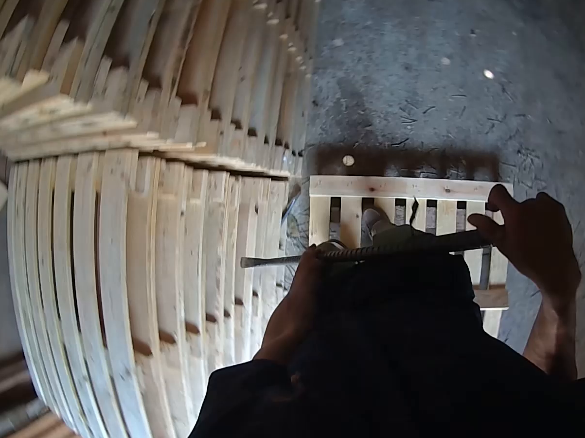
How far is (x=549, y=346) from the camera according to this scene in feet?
0.764

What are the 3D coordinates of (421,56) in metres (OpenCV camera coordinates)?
(0.695, -0.914, 1.372)

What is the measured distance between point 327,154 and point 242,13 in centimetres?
87.2

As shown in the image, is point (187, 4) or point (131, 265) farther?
point (131, 265)

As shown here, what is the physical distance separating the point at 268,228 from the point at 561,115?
180.7 cm

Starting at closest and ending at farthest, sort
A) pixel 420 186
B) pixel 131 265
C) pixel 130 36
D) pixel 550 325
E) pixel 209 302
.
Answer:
pixel 550 325 < pixel 130 36 < pixel 131 265 < pixel 209 302 < pixel 420 186

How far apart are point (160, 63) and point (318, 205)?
3.298 ft

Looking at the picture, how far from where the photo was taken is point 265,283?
1.429 m

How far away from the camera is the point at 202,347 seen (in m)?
0.964

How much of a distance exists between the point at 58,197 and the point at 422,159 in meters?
1.555

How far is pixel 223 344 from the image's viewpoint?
110.1 centimetres

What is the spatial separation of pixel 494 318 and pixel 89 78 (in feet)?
5.727

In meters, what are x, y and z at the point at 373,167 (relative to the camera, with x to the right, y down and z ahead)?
(0.399, -0.258, 1.427)

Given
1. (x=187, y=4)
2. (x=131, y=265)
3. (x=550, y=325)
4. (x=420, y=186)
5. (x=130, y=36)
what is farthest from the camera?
(x=420, y=186)

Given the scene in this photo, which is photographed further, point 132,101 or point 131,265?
point 131,265

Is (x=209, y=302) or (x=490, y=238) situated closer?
(x=490, y=238)

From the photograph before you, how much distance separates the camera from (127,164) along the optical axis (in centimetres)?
62.7

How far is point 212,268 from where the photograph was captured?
103.7 cm

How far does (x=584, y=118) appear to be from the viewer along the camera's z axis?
108.0 cm

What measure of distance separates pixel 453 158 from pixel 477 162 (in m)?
0.138

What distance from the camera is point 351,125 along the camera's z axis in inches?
58.15

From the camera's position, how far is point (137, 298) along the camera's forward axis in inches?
27.64

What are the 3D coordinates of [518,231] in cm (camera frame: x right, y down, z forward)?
(23.0, 1.3, 24.1)
